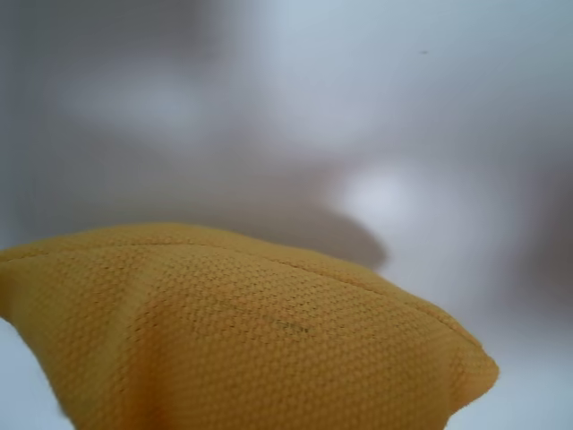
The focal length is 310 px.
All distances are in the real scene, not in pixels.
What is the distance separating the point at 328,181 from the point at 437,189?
41mm

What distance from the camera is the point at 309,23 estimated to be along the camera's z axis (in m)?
0.087

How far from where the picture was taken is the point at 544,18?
9.3 centimetres

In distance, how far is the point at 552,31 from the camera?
0.095 m

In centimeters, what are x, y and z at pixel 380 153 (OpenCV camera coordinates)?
(3.2, -2.2, 10.5)

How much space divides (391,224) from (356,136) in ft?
0.120

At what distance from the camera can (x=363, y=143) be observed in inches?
4.04

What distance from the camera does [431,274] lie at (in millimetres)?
130

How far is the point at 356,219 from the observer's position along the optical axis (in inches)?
4.50

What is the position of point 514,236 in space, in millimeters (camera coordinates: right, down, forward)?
(95, 7, 128)

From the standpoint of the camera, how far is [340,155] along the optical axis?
10.4cm

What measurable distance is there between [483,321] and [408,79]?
4.70 inches

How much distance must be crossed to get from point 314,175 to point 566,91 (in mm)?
91

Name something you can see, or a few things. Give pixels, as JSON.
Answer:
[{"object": "bag", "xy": [242, 340]}]

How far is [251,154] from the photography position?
3.93 inches
